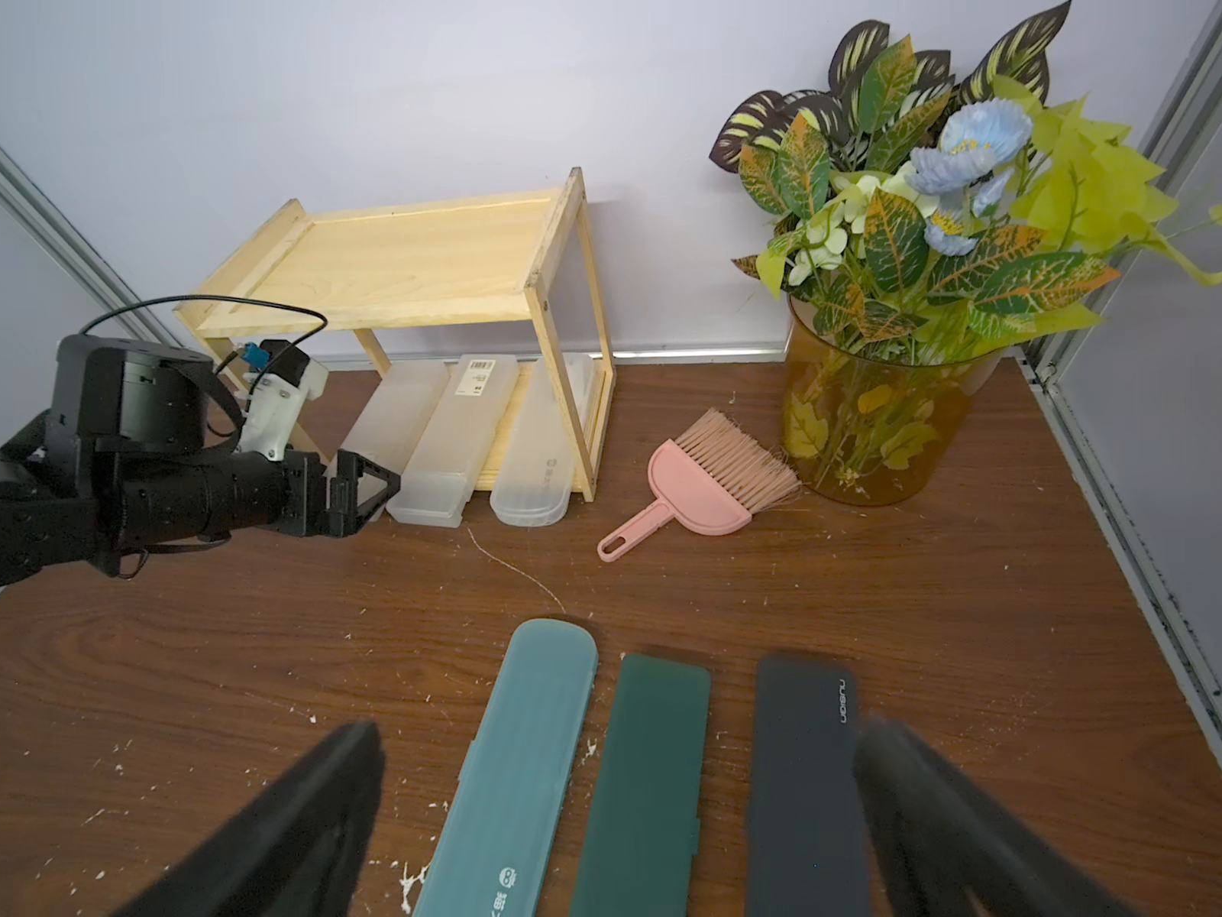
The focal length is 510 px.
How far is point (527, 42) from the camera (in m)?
0.445
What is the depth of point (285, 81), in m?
0.497
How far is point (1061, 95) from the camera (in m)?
0.421
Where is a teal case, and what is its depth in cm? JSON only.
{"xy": [486, 873], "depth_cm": 33.7}
